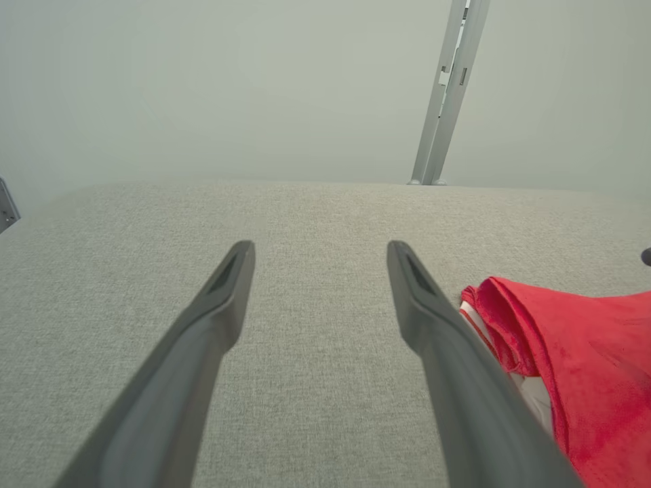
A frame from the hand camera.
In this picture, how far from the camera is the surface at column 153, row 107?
~0.653 meters
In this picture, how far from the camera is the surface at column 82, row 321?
~0.230 meters
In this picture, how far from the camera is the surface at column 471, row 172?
~0.841 meters
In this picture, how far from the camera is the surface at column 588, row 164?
~0.853 meters
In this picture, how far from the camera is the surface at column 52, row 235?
~0.320 meters
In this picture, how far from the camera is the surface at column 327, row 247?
~0.322 meters
